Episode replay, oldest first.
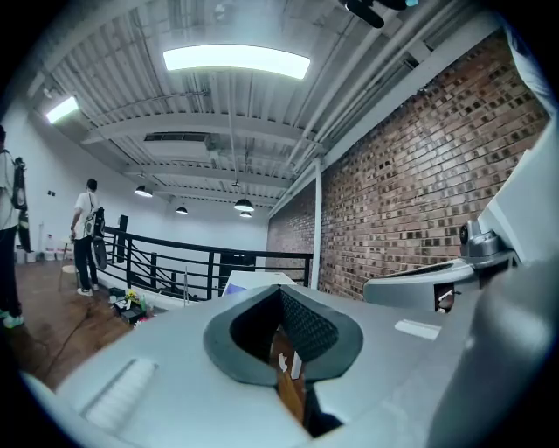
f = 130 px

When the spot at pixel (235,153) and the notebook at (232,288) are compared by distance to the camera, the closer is the notebook at (232,288).
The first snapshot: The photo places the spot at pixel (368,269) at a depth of 3.6 ft.
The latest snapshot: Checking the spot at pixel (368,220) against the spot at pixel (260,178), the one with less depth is the spot at pixel (368,220).
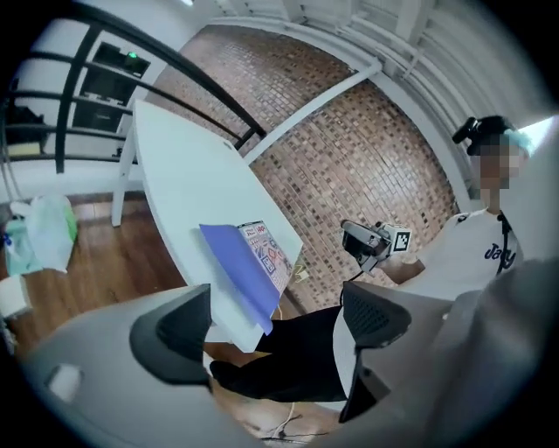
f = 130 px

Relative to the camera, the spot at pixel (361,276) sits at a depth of 4.2 ft.
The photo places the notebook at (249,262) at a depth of 0.9 ft.
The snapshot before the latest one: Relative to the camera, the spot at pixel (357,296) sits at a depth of 3.8 ft.
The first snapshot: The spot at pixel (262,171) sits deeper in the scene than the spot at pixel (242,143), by 3.8 ft.
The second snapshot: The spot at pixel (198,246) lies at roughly 0.7 ft from the camera.
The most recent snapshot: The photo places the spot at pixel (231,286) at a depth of 0.7 ft.
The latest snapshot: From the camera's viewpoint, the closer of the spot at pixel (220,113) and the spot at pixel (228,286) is the spot at pixel (228,286).
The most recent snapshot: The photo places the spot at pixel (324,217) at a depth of 4.3 ft.
